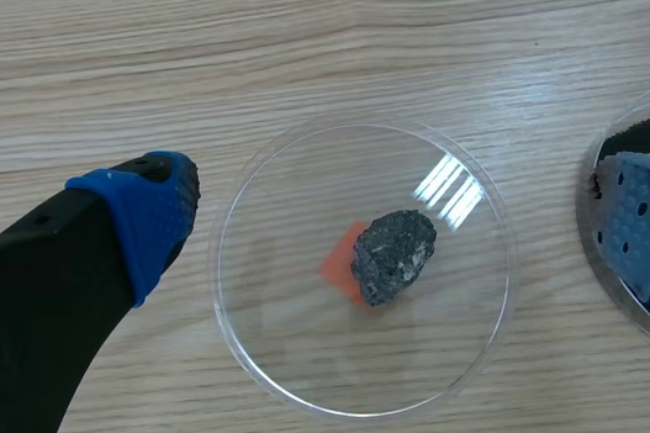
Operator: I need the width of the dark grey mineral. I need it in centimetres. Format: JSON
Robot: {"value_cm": 2.1}
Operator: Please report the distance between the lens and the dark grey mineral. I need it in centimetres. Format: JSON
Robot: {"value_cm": 14.2}
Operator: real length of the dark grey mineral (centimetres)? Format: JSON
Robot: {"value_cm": 3.0}
